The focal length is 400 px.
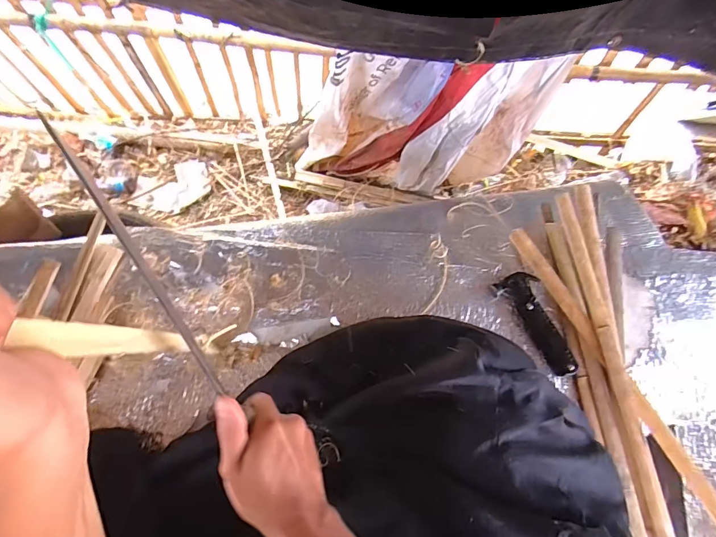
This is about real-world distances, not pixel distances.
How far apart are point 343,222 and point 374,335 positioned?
8.84 inches

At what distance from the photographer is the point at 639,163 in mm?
1429

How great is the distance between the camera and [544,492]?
38.3cm

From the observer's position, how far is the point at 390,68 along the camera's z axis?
951 millimetres

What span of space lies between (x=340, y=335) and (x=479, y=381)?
19.3 cm

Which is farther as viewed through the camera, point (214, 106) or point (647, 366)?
point (214, 106)

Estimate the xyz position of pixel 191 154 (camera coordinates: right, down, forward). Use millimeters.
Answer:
(-595, -406, 1425)

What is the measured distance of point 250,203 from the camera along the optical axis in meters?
1.364

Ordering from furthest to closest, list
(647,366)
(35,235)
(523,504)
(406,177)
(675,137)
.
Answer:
(675,137), (406,177), (35,235), (647,366), (523,504)

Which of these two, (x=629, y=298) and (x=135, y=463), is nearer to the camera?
(x=135, y=463)

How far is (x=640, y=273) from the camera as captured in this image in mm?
656

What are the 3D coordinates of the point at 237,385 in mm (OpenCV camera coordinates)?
(-166, 160, 549)

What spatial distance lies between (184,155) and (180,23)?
419mm

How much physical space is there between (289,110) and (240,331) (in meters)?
1.122

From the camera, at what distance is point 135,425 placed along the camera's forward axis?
20.28 inches

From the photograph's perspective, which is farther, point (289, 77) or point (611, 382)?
point (289, 77)

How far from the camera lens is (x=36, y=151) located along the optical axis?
4.758 ft

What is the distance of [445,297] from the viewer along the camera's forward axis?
610mm

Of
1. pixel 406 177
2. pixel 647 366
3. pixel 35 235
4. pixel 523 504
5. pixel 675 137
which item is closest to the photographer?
pixel 523 504

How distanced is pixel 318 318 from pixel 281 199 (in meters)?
0.864

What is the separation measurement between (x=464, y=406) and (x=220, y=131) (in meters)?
1.422

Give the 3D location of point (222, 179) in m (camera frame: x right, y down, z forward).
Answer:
(-0.479, -0.312, 1.406)

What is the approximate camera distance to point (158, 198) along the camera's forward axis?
1.377 metres
